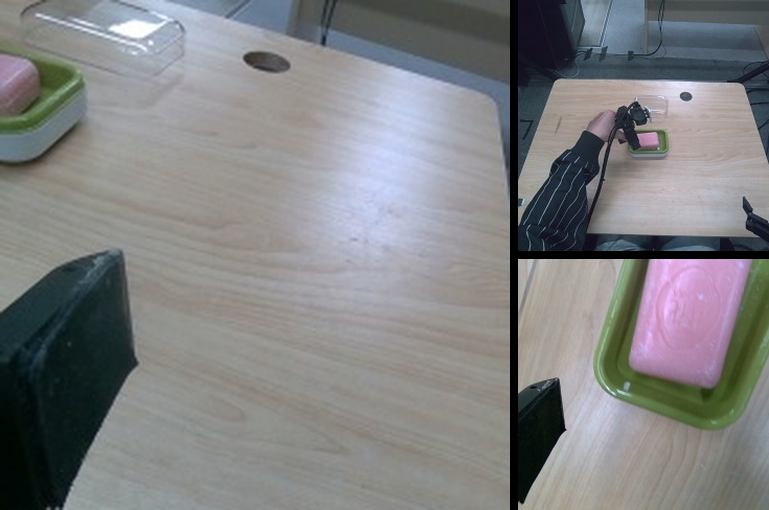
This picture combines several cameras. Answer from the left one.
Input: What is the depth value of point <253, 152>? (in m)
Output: 0.402 m, roughly.
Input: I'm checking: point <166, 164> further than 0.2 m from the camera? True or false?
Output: true
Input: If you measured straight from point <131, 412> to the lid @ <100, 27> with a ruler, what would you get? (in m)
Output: roughly 0.368 m
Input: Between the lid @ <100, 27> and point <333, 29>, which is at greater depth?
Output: Point <333, 29> sits farther back.
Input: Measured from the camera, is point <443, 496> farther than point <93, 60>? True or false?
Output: false
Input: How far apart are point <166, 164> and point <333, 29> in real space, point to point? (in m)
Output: It comes to 1.275 m.
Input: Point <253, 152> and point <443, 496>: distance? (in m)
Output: They're about 0.275 m apart.
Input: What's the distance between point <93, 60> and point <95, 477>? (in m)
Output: My estimate is 0.383 m.
